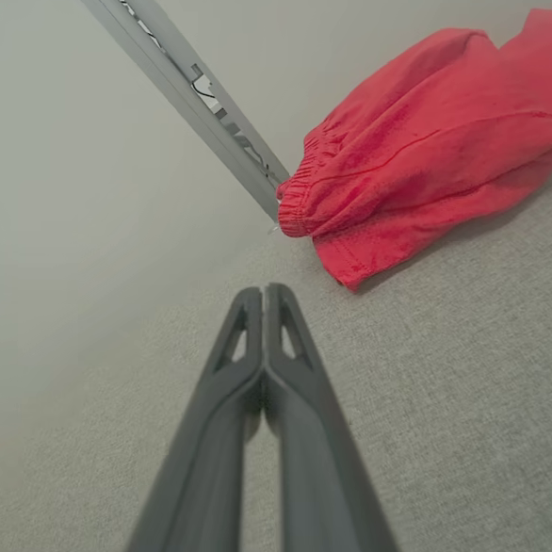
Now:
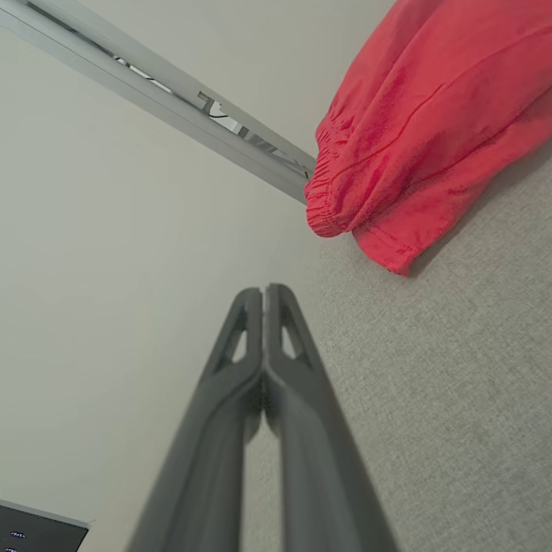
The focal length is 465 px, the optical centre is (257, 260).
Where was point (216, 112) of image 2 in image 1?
[203, 88]
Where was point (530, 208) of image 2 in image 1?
[479, 262]
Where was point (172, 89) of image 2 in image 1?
[168, 52]
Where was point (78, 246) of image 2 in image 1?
[18, 174]
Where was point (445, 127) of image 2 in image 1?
[429, 168]
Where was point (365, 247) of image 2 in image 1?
[323, 255]
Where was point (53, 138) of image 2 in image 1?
[28, 56]
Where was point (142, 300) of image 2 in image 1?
[68, 249]
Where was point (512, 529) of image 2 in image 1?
[398, 532]
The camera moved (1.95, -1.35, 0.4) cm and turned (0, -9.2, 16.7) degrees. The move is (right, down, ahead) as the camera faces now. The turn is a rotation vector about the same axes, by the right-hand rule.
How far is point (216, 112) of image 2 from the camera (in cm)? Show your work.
Same point in image 1: (203, 88)
Lens distortion: small
With the camera's turn undone = (203, 88) rotated by (0, 9.2, -16.7) degrees = (230, 102)
Parallax in x = 230 - 216 = 14 px
Pixels from centre = 230 - 257 = -27 px
Depth = (focal length · move right - pixels from centre · move ahead) / parallax = (465 · 1.95 - (-27) · 0.4) / 14 = (906.75 - (-10.8)) / 14 = 917.55 / 14 = 65.5 cm
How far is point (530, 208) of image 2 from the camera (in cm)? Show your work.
Same point in image 1: (479, 262)
Lens distortion: small
With the camera's turn undone = (479, 262) rotated by (0, 9.2, -16.7) degrees = (568, 181)
Parallax in x = 568 - 530 = 38 px
Pixels from centre = 568 - 257 = 311 px
Depth = (focal length · move right - pixels from centre · move ahead) / parallax = (465 · 1.95 - 311 · 0.4) / 38 = (906.75 - 124.4) / 38 = 782.35 / 38 = 20.6 cm
